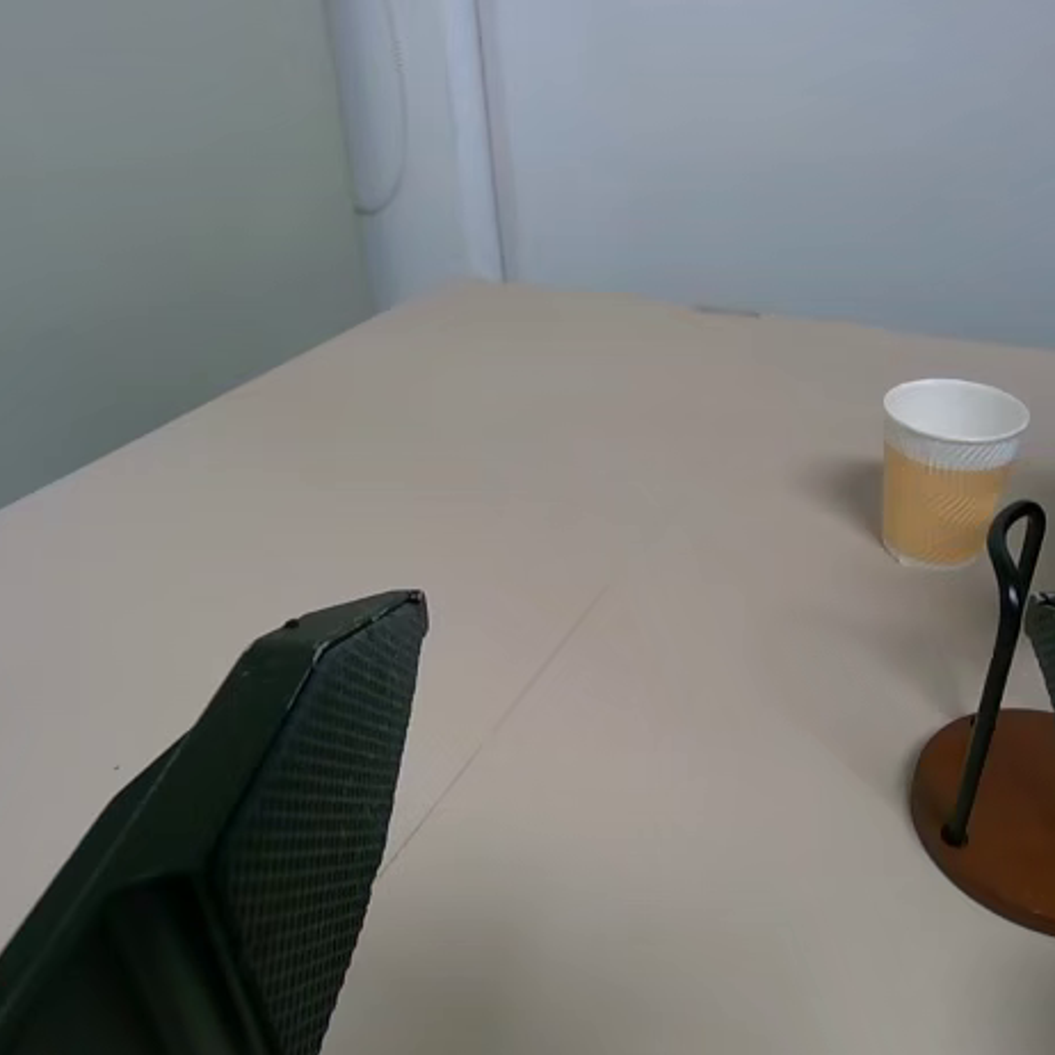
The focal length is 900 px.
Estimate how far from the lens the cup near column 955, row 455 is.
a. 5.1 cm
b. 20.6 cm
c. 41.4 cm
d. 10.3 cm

c

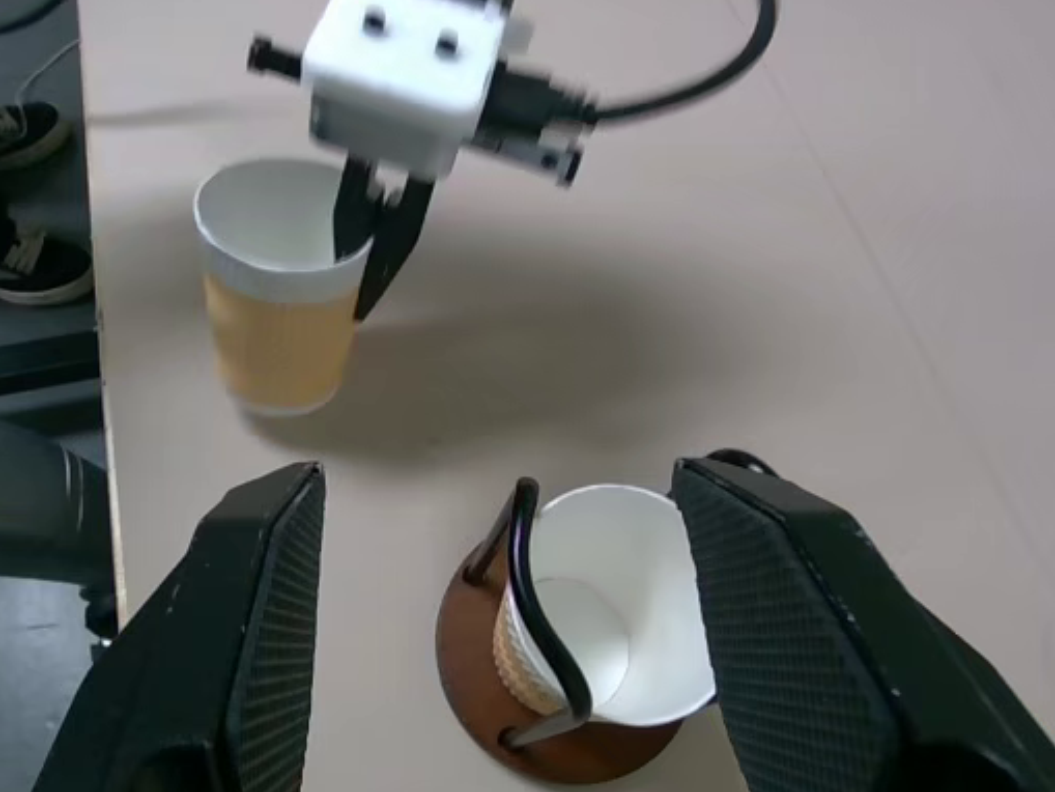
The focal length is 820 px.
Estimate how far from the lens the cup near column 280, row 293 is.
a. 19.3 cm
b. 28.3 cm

b

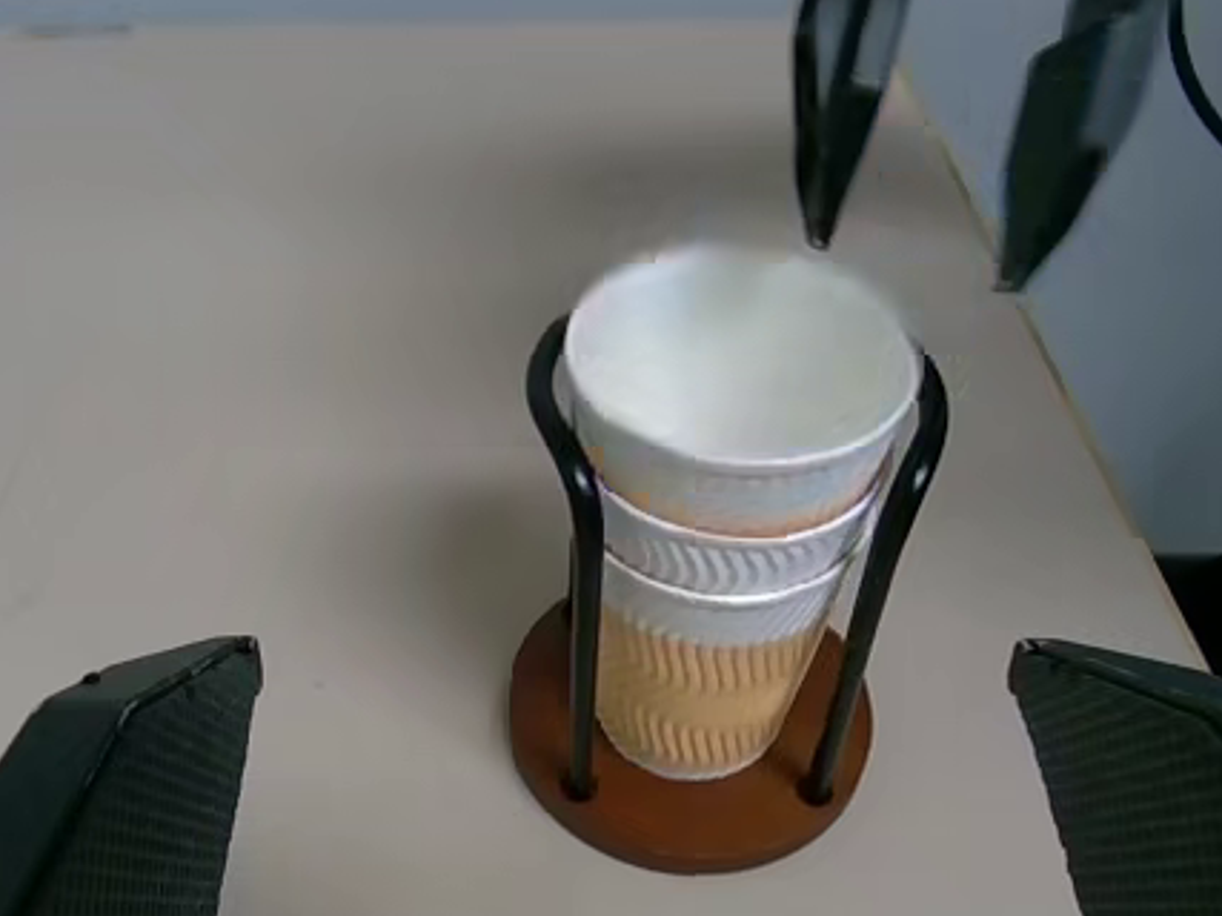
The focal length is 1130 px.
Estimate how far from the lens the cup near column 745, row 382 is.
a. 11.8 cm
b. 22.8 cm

b

